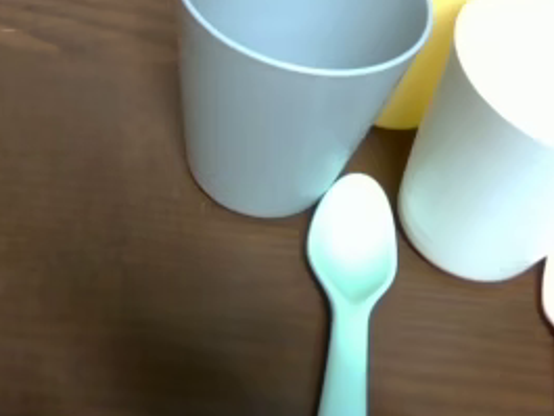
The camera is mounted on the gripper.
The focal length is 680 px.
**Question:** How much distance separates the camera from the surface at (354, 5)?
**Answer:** 23.8 centimeters.

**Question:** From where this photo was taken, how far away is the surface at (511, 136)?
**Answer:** 19.2 centimeters.

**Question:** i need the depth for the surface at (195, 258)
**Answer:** 23.9 centimeters.

